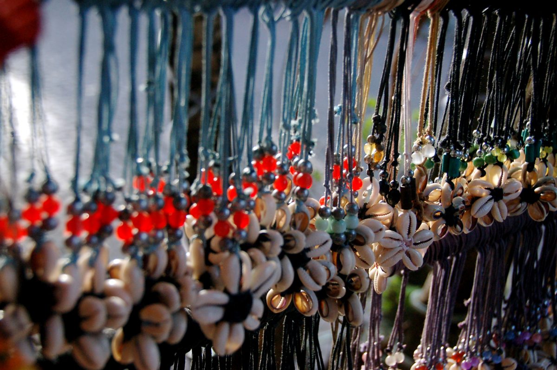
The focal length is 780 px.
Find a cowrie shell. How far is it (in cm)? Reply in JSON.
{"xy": [133, 280], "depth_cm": 29.8}
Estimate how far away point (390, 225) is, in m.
0.38
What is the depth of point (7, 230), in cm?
27.6
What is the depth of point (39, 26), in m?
0.27
